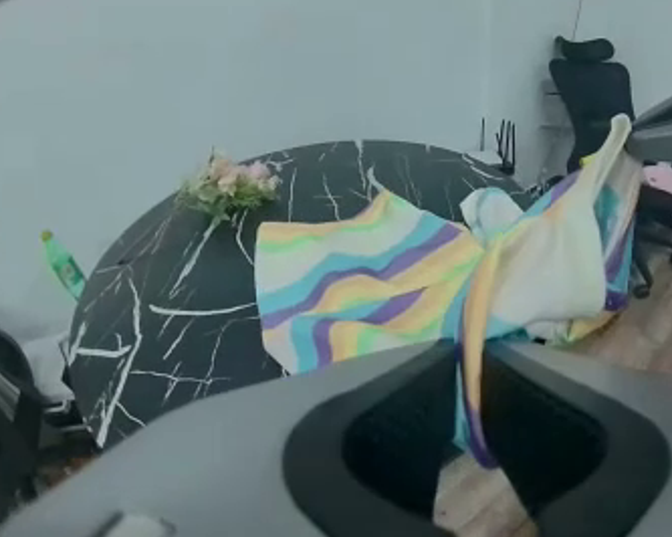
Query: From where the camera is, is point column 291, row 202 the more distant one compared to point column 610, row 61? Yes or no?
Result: No
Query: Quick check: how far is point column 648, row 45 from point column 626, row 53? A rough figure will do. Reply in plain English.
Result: Between point column 648, row 45 and point column 626, row 53, the distance is 13 cm.
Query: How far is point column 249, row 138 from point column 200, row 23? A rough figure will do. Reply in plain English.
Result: The actual distance between point column 249, row 138 and point column 200, row 23 is close to 39 cm.
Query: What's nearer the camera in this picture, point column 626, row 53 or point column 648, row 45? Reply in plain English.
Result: Between point column 626, row 53 and point column 648, row 45, the one more in the foreground is point column 648, row 45.
